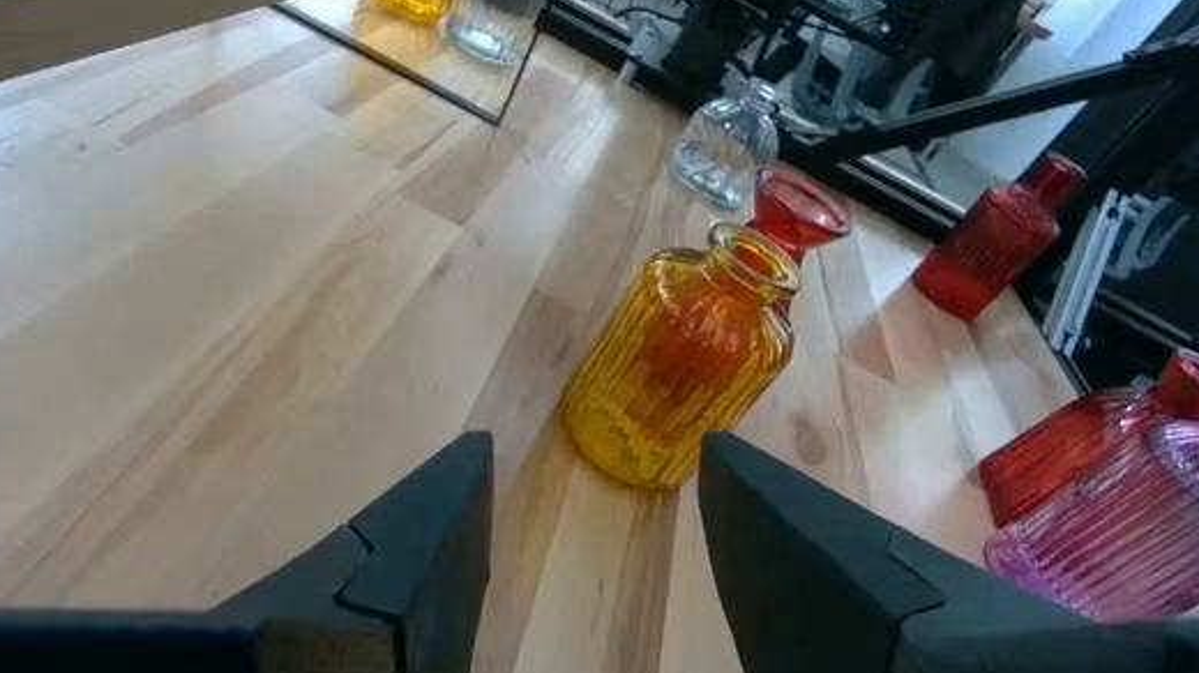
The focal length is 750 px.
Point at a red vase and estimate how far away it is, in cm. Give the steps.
Pixel: (1004, 233)
Edges: (975, 205), (1032, 262)
Apparent size = √((1032 - 975)² + (262 - 205)²) = 81 px
Actual size ≈ 5.7 cm
Depth = focal length × actual size / apparent size = 750 × 5.7 / 81 = 52.8 cm
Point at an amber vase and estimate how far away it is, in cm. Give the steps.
Pixel: (690, 353)
Edges: (603, 471), (768, 241)
Apparent size = √((768 - 603)² + (471 - 241)²) = 283 px
Actual size ≈ 10.1 cm
Depth = focal length × actual size / apparent size = 750 × 10.1 / 283 = 26.8 cm
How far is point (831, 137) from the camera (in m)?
0.684
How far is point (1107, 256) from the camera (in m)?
0.640
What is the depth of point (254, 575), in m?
0.199
